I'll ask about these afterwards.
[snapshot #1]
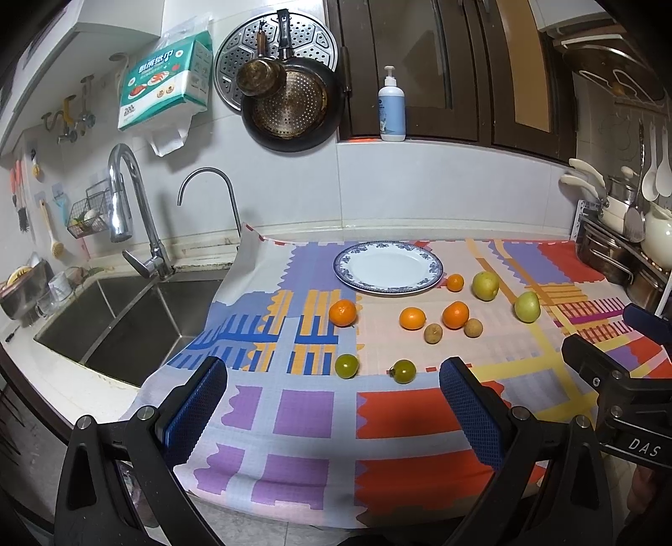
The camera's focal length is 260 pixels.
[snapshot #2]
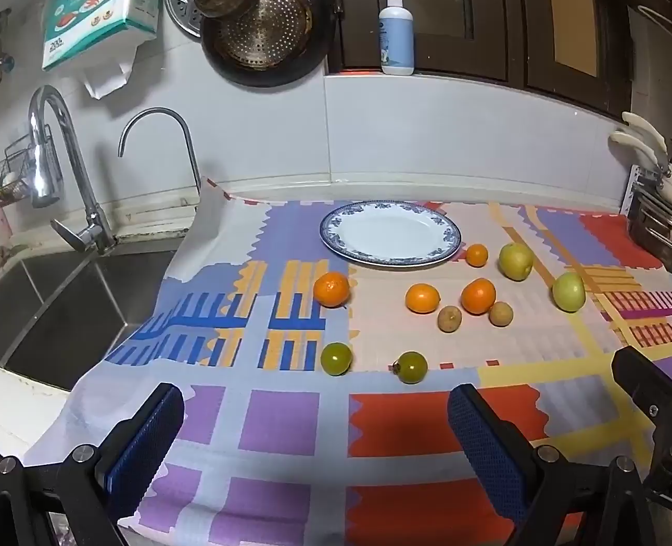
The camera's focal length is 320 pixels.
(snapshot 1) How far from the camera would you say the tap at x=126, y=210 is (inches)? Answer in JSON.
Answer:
{"estimate_in": 14.2}
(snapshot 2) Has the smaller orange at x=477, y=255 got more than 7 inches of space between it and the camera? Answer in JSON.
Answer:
{"estimate": true}
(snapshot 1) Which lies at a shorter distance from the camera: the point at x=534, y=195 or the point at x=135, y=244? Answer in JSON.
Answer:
{"estimate": "point at x=534, y=195"}
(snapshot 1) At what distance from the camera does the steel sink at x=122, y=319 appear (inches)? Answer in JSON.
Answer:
{"estimate_in": 18.0}
